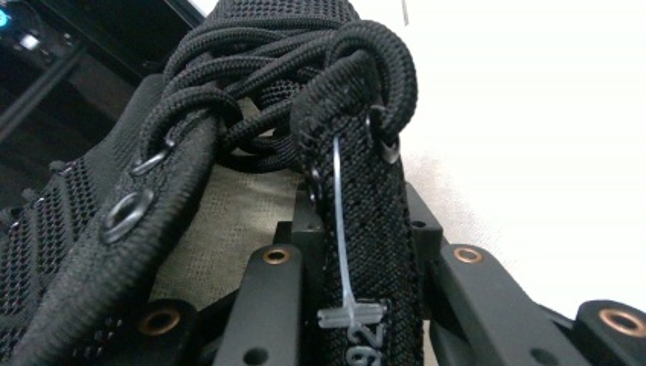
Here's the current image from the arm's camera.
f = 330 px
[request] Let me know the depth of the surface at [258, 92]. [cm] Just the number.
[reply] 9.6
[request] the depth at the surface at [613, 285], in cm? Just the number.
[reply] 24.7
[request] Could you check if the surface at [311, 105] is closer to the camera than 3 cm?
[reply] Nope.
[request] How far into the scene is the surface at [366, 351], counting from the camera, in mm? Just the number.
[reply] 65
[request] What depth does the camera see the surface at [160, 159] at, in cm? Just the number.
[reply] 7.7
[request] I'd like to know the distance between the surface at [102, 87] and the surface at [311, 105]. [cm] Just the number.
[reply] 145.2
